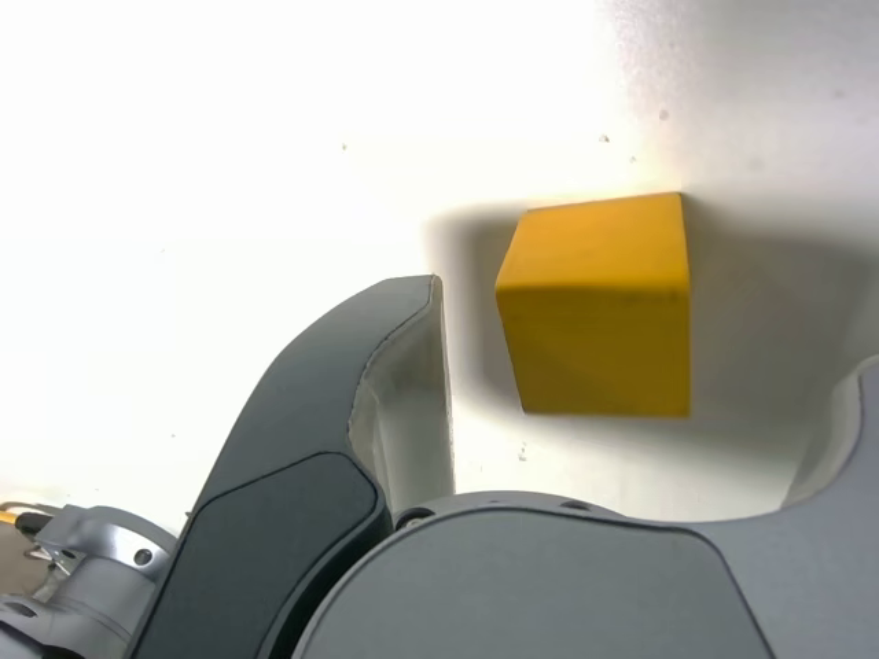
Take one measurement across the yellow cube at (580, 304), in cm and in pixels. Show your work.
Physical span: about 3.9 cm
Edges: (497, 304), (688, 304)
Span in the image = 688 - 497 = 191 px
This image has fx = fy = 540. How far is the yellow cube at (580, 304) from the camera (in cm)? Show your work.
Depth = focal length * physical span / span in the image = 540 * 3.9 / 191 = 11.0 cm
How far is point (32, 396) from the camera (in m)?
0.308
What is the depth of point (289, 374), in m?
0.089
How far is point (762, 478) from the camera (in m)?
0.183
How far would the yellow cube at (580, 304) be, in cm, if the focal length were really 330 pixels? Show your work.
Depth = focal length * physical span / span in the image = 330 * 3.9 / 191 = 6.7 cm
